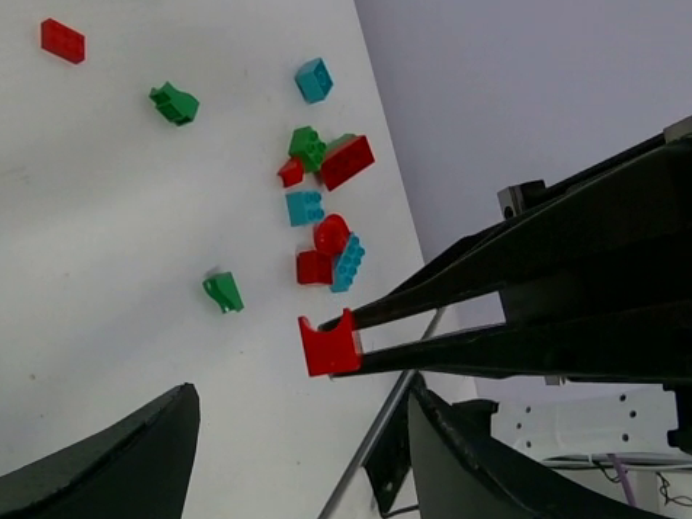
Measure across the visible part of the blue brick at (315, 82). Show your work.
Real span ≈ 3.7 cm
Opposite edges: (306, 64), (323, 99)
Span in pixels = √((323 − 306)² + (99 − 64)²) = 39 px
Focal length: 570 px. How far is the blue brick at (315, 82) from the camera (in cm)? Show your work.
Depth = focal length × real span / span in pixels = 570 × 3.7 / 39 = 54.1 cm
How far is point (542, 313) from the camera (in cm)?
17.8
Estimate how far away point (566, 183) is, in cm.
19.9
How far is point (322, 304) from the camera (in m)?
0.588
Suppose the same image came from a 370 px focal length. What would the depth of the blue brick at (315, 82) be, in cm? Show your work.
Depth = focal length × real span / span in pixels = 370 × 3.7 / 39 = 35.1 cm
